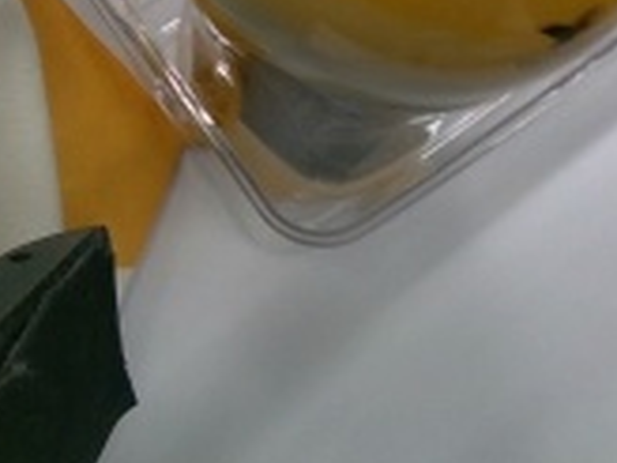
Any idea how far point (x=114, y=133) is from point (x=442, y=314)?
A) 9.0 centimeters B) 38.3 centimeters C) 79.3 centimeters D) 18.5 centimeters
A)
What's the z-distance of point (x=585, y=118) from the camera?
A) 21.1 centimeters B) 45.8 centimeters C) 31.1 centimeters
A)
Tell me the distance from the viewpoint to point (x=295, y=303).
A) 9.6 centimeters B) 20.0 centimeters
B)
